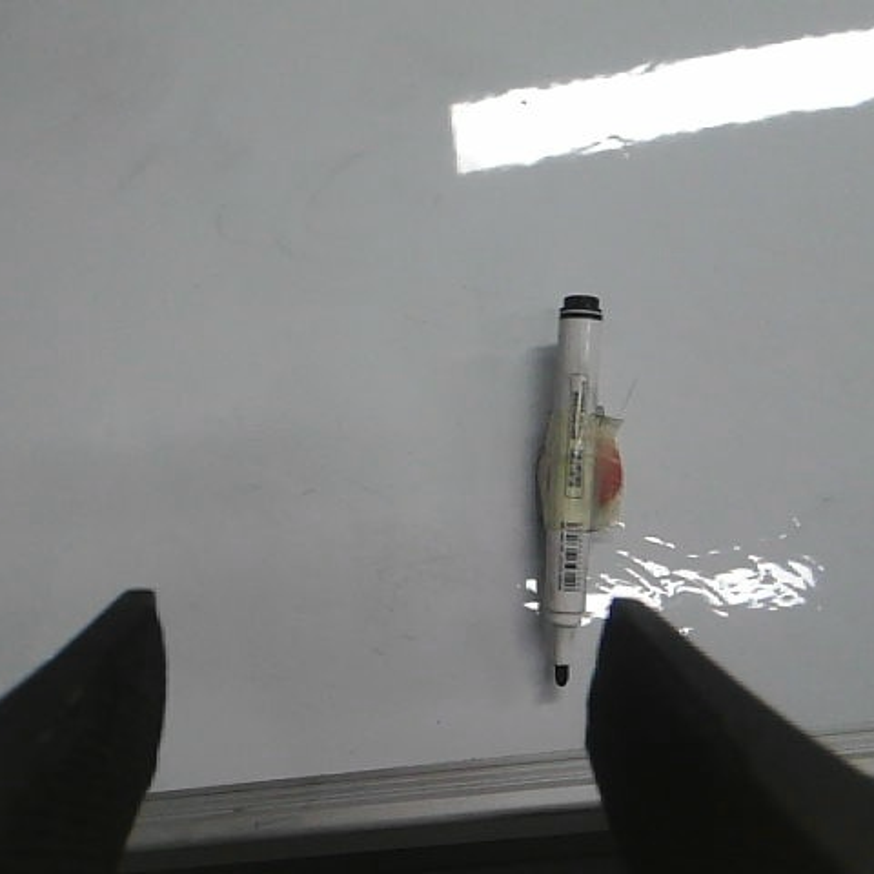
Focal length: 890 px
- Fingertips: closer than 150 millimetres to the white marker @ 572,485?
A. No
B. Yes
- A. No
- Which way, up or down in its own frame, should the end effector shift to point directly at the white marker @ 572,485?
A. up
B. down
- B. down
